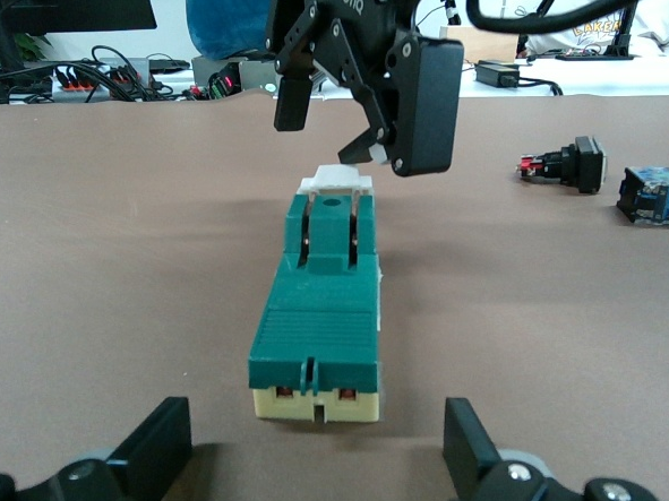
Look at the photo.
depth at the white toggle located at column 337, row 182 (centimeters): 23.2
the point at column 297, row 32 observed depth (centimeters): 25.8
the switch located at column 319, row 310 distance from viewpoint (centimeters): 16.4
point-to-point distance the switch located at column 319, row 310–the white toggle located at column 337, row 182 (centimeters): 8.9
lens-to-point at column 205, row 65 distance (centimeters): 89.8
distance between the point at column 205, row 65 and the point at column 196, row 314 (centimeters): 81.9
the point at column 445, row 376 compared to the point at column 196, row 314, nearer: point at column 445, row 376
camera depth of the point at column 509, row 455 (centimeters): 13.8
